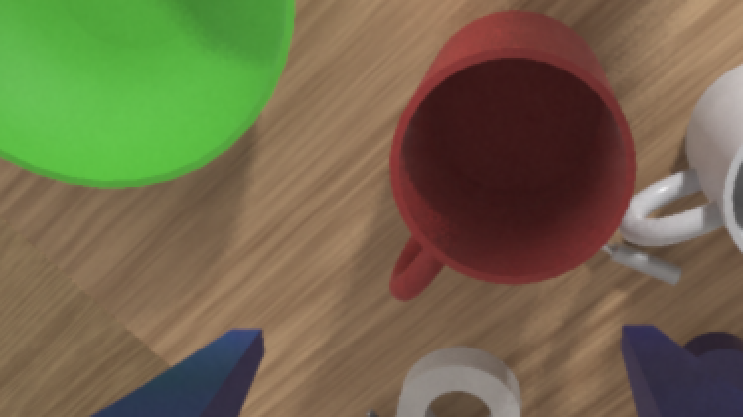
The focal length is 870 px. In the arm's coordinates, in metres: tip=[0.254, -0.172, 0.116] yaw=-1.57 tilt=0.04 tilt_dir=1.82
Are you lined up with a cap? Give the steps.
Cap: at (730, 360)
Going straight down, the gripper lands at: (486, 108)
Gap right in the picture ≈ 0.108 m
Gap up in the picture ≈ -0.111 m
Picture right, in the arm's axes = (cos(yaw), sin(yaw)) = (cos(-1.57), sin(-1.57)) = (0.001, -1.000)
Picture up, in the arm's axes = (-sin(yaw), cos(yaw)) = (1.000, 0.001)
Move = gap right × picture right + gap up × picture up = 0.108 × (0.001, -1.000) + (-0.111) × (1.000, 0.001) = (-0.111, -0.108) m
Goal = tip + move = (0.254, -0.172) + (-0.111, -0.108) = (0.143, -0.280) m
Length of the move = √((-0.111)² + (-0.108)²) = 0.155 m
Lined up (within 0.02 m)? 0.155 ≥ 0.02, so no
